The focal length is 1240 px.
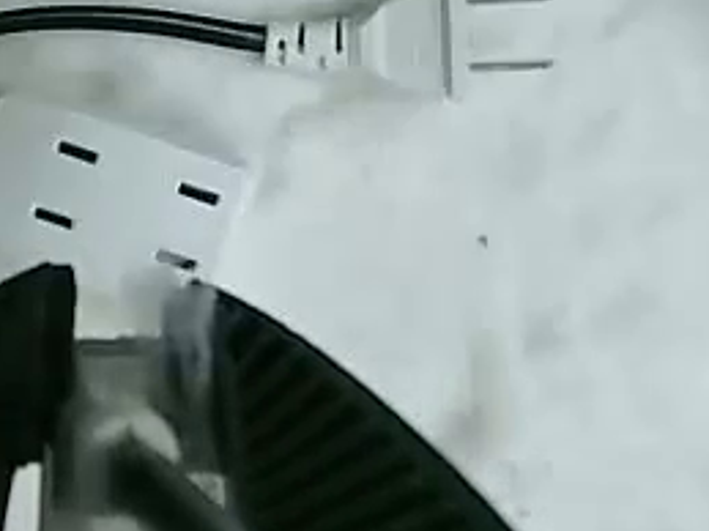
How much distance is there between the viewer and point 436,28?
0.778ft

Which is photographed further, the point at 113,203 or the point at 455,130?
the point at 455,130

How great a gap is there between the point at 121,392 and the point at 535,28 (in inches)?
6.15

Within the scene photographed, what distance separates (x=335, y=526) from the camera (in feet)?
0.326

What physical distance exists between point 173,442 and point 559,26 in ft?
0.529

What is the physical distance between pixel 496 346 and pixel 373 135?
0.045m

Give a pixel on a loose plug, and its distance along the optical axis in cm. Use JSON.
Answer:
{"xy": [447, 34], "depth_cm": 23.6}

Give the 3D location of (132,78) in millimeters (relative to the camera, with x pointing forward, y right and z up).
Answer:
(233, -42, 36)

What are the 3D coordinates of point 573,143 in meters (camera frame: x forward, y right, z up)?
(0.252, 0.042, 0.024)

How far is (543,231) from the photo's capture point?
0.812 ft

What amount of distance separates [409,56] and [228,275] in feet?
0.176

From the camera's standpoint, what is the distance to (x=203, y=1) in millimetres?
239

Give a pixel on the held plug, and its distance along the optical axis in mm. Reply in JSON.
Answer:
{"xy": [99, 455], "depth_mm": 118}

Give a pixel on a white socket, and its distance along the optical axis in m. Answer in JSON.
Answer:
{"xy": [99, 195], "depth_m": 0.219}

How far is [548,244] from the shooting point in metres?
0.247

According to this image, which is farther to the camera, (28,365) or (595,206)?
(595,206)

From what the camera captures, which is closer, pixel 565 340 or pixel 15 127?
pixel 15 127

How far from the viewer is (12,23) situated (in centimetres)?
22.6

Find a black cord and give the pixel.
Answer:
(86, 20)

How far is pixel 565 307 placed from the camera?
24.6cm

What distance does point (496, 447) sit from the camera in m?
0.239
